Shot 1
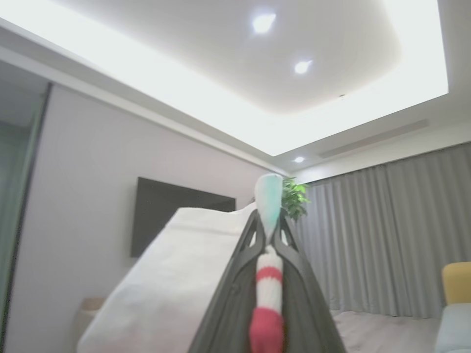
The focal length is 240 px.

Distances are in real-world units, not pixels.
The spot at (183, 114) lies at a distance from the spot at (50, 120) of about 3.9 ft.
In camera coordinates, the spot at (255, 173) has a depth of 11.8 ft.
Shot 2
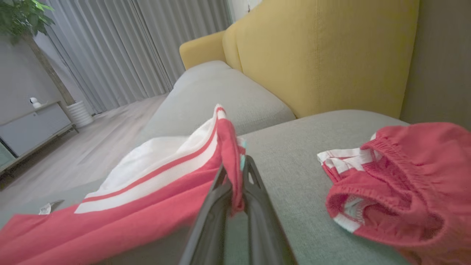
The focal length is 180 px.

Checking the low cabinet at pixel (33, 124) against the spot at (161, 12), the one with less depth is the low cabinet at pixel (33, 124).
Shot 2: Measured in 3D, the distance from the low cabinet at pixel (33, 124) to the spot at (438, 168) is 9.6 ft.
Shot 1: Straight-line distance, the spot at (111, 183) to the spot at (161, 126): 2.8 ft.
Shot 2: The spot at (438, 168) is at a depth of 0.5 ft.
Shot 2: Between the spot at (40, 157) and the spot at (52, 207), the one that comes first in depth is the spot at (52, 207).
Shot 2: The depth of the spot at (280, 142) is 1.1 ft.
